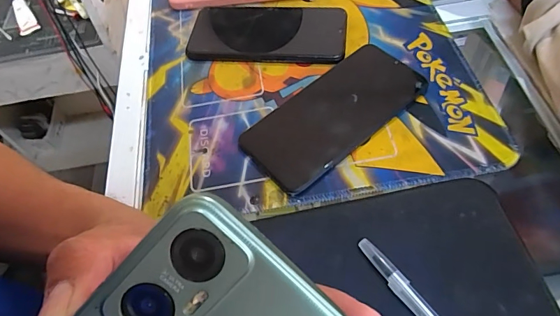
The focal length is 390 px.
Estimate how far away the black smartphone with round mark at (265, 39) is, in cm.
40.3
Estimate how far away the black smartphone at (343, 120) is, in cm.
33.4
